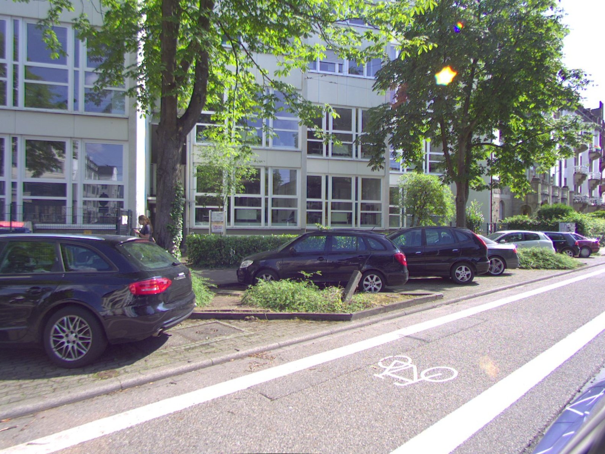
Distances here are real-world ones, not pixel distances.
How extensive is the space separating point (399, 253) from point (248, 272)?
353 cm

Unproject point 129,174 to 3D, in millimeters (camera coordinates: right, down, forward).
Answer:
(-5984, -1735, 12562)

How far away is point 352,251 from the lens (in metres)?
8.80

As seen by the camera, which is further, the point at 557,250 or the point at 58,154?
the point at 557,250

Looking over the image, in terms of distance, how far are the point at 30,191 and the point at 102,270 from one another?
408 inches

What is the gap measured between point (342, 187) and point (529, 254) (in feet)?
40.0

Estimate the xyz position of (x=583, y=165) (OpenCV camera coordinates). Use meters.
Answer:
(34.06, -7.22, 48.05)

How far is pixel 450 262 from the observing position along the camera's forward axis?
10.7 m

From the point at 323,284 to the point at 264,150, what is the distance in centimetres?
1058

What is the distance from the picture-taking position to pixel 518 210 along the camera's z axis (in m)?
35.1

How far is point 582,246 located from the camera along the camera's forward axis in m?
21.9

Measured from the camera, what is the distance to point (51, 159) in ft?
51.7

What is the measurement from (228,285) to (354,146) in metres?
17.9

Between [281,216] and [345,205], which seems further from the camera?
[345,205]

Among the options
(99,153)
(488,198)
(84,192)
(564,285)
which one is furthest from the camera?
(488,198)

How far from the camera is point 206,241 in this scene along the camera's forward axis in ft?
41.6

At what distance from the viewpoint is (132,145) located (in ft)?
41.2

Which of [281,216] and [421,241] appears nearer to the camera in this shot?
[421,241]

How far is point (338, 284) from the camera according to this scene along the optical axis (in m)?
8.75

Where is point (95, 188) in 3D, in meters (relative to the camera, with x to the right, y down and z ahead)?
(-7.04, -1.26, 12.32)

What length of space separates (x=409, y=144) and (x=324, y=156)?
4636 millimetres

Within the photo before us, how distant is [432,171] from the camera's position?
89.0 ft

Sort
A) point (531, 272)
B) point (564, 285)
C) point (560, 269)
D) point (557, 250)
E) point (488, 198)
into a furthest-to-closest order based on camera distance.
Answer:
point (488, 198) → point (557, 250) → point (560, 269) → point (531, 272) → point (564, 285)
